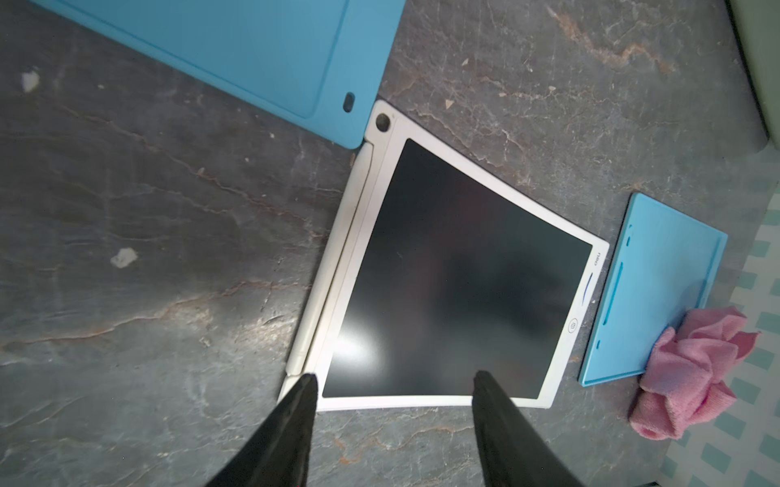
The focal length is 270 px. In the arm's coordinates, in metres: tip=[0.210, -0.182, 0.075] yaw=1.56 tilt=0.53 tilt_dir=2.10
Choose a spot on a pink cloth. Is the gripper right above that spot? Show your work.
Pink cloth: pixel (686, 394)
Going straight down, the gripper lands at: (340, 313)
Offset right in the image ≈ 0.393 m
Offset up in the image ≈ -0.166 m
Image right, in the arm's axes = (cos(yaw), sin(yaw)) = (cos(1.56), sin(1.56)) = (0.011, 1.000)
Image up, in the arm's axes = (-sin(yaw), cos(yaw)) = (-1.000, 0.011)
Move = offset right × image right + offset up × image up = 0.393 × (0.011, 1.000) + (-0.166) × (-1.000, 0.011) = (0.170, 0.391) m
New position = tip + move = (0.210, -0.182) + (0.170, 0.391) = (0.380, 0.209) m
Distance to move = √(0.170² + 0.391²) = 0.426 m
Lined up (within 0.02 m)? 0.426 ≥ 0.02, so no
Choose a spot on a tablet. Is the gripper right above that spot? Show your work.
Tablet: pixel (456, 279)
Going straight down, the gripper lands at: (340, 313)
Offset right in the image ≈ 0.079 m
Offset up in the image ≈ 0.007 m
Image right, in the arm's axes = (cos(yaw), sin(yaw)) = (cos(1.56), sin(1.56)) = (0.011, 1.000)
Image up, in the arm's axes = (-sin(yaw), cos(yaw)) = (-1.000, 0.011)
Move = offset right × image right + offset up × image up = 0.079 × (0.011, 1.000) + 0.007 × (-1.000, 0.011) = (-0.006, 0.079) m
New position = tip + move = (0.210, -0.182) + (-0.006, 0.079) = (0.204, -0.103) m
Distance to move = √((-0.006)² + 0.079²) = 0.079 m
Lined up (within 0.02 m)? 0.079 ≥ 0.02, so no
